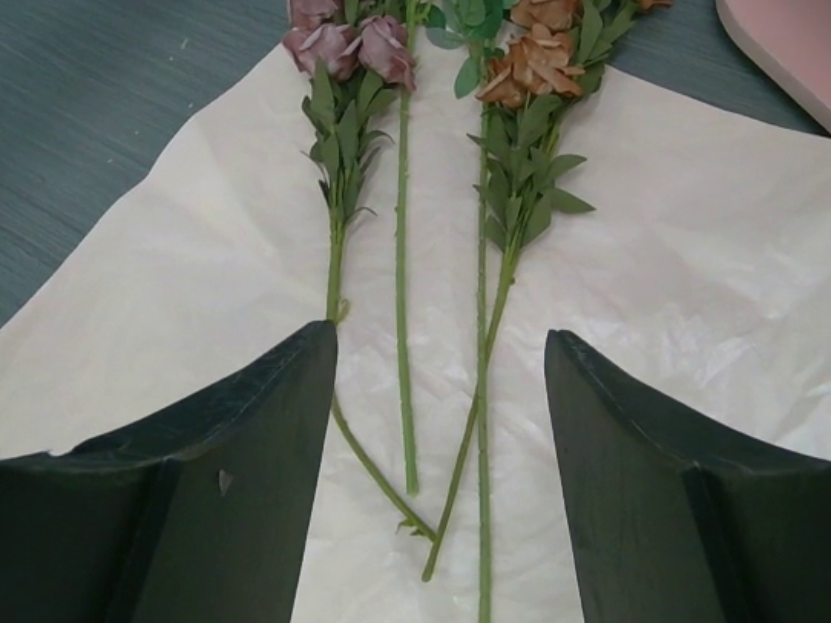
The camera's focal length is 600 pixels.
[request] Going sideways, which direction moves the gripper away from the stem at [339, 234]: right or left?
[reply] Right.
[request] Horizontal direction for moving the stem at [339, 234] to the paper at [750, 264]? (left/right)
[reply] Right.
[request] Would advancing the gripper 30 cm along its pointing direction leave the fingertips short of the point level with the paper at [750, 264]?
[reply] No.
